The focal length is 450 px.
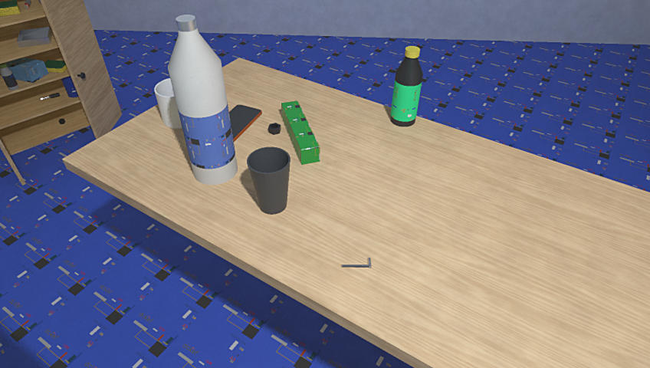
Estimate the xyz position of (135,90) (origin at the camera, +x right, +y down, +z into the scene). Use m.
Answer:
(-1.095, -0.542, 2.614)

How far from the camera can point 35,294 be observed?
1.57 m

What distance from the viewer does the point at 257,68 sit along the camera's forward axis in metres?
1.25

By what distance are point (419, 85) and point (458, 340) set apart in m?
0.55

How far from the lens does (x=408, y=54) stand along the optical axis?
0.94m

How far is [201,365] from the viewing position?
138.3 cm

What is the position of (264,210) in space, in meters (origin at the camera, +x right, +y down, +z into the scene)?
(-0.111, 0.048, 0.822)

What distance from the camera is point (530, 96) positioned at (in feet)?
8.50

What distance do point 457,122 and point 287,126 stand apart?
159.7 cm

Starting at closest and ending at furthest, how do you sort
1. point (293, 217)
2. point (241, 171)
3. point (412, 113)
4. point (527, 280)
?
point (527, 280), point (293, 217), point (241, 171), point (412, 113)

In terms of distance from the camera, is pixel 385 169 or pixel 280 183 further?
pixel 385 169

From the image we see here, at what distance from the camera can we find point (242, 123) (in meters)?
1.03

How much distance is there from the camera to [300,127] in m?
0.96

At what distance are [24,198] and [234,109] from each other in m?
1.38

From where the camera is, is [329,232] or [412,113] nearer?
[329,232]

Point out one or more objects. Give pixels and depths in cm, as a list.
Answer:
- bottle (407, 89): 97.4 cm
- cup (270, 182): 76.3 cm
- box (300, 133): 94.9 cm

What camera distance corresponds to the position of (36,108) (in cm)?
218.2

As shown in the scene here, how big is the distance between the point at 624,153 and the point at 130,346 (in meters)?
2.30
